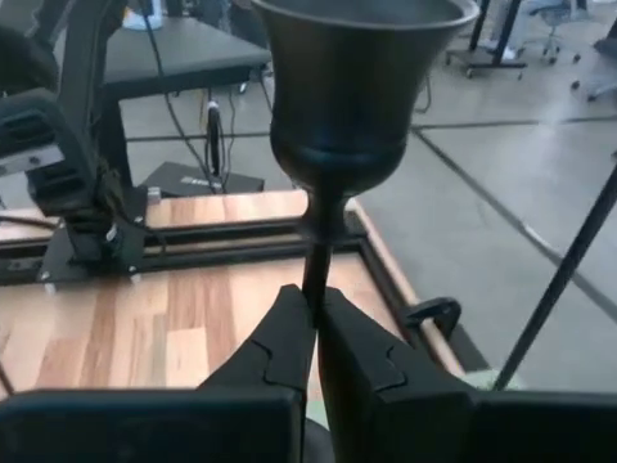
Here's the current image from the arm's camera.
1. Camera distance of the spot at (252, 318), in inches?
19.6 in.
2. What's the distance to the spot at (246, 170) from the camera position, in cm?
261.6 cm.
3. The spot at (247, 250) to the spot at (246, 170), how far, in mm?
2105 mm.
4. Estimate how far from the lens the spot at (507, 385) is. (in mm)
225 mm.
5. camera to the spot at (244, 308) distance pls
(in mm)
511 mm.
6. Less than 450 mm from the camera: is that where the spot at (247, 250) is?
No.
